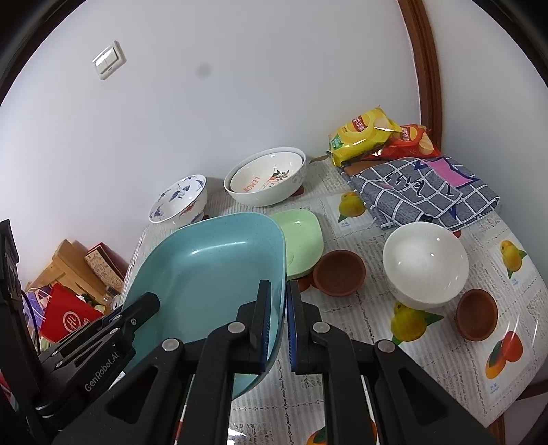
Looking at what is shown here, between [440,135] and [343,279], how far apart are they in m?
0.598

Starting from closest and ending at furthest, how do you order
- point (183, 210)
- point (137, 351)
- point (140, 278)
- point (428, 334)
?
point (137, 351) → point (140, 278) → point (428, 334) → point (183, 210)

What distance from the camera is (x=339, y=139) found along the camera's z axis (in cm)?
44.8

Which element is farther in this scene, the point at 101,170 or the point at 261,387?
the point at 101,170

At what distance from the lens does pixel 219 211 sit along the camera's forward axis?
0.523m

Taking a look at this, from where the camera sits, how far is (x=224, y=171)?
0.567 m

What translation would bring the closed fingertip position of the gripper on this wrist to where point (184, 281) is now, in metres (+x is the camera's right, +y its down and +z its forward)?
(-0.087, 0.008, 0.046)

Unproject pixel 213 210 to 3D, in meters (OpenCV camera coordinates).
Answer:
(-0.170, -0.061, 0.534)

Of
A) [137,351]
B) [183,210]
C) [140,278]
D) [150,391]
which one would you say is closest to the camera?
[150,391]

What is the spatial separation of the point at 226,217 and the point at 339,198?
0.985 ft

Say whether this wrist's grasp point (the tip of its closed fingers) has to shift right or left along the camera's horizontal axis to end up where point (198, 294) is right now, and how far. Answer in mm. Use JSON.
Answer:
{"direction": "left", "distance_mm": 68}

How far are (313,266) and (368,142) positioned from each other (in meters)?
0.313

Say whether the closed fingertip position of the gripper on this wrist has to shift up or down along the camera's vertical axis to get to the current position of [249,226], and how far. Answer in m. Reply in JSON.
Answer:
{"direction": "up", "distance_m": 0.042}

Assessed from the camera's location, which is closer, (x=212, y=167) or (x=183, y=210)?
(x=183, y=210)

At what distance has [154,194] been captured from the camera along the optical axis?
22.66 inches

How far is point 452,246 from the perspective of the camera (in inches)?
8.41

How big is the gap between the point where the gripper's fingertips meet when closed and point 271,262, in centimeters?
2.7

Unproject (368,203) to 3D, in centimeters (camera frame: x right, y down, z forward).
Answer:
(15.9, -5.2, 34.9)

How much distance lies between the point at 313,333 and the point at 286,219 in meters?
0.341

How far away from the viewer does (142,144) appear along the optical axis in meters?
0.470

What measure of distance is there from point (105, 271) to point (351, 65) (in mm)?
1147

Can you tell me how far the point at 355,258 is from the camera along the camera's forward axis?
0.280 metres

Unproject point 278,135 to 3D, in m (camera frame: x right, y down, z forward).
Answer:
(0.001, -0.260, 0.518)

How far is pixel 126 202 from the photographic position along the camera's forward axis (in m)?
0.575

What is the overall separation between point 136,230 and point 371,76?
91.2cm

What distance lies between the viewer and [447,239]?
220mm

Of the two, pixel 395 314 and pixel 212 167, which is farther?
pixel 212 167
